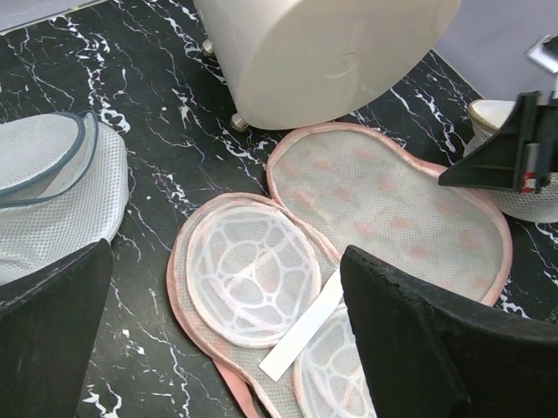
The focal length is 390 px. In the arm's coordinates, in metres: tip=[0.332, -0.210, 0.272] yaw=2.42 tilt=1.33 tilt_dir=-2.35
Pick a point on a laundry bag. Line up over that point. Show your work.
Laundry bag: pixel (21, 189)
Spot straight below the gripper: (162, 338)
Offset right in the image ≈ -0.132 m
Offset up in the image ≈ 0.103 m
Image right, in the arm's axes = (cos(yaw), sin(yaw)) = (cos(2.42), sin(2.42)) = (-0.751, 0.661)
Image up, in the arm's axes = (-sin(yaw), cos(yaw)) = (-0.661, -0.751)
Move = offset right * image right + offset up * image up = -0.132 * (-0.751, 0.661) + 0.103 * (-0.661, -0.751) = (0.031, -0.165) m
Target = tip + move = (0.332, -0.210) + (0.031, -0.165) = (0.363, -0.375) m
Length of the move = sqrt(0.031^2 + (-0.165)^2) = 0.168 m
Lined up before the move (within 0.02 m)? 0.168 >= 0.02, so no
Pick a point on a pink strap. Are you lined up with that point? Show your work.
Pink strap: pixel (237, 386)
Spot straight below the gripper: (162, 338)
Offset right in the image ≈ 0.072 m
Offset up in the image ≈ -0.041 m
Image right, in the arm's axes = (cos(yaw), sin(yaw)) = (cos(2.42), sin(2.42)) = (-0.751, 0.661)
Image up, in the arm's axes = (-sin(yaw), cos(yaw)) = (-0.661, -0.751)
Move = offset right * image right + offset up * image up = 0.072 * (-0.751, 0.661) + (-0.041) * (-0.661, -0.751) = (-0.027, 0.078) m
Target = tip + move = (0.332, -0.210) + (-0.027, 0.078) = (0.305, -0.132) m
Length of the move = sqrt((-0.027)^2 + 0.078^2) = 0.083 m
Lined up (within 0.02 m)? 0.083 >= 0.02, so no
